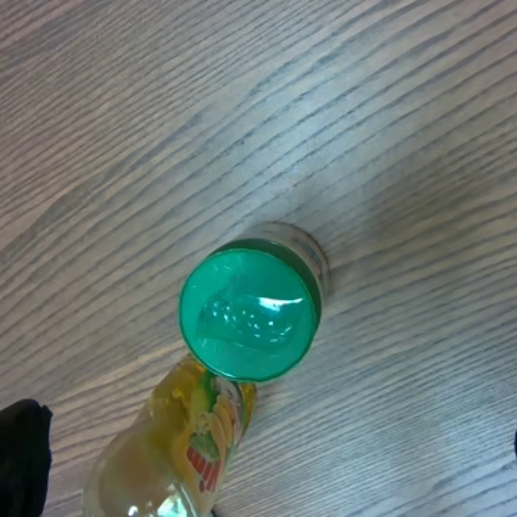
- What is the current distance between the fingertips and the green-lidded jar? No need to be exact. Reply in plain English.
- It measures 12 cm.
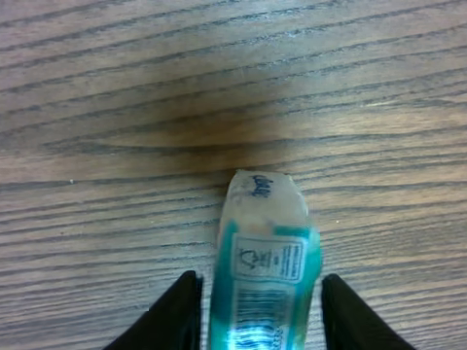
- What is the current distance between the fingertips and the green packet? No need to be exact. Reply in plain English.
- It measures 2 cm.
